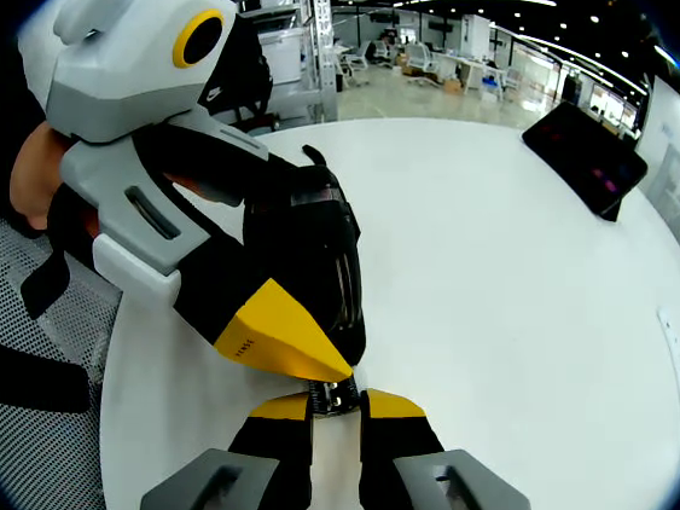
[request] Need depth of the surface at 470,167 from the camera. [centimeters] Just the number.
[reply] 25
[request] How much farther from the viewer is the surface at 507,119 than the surface at 495,148, in centimeters? Just the number.
[reply] 210
[request] How far would I have to move to get from the surface at 381,334 to the case near 311,249 in a straight line, in centimeters? Just the number.
[reply] 7
[request] What is the distance between the camera and the case near 311,249, in centimeters? Just the number.
[reply] 11
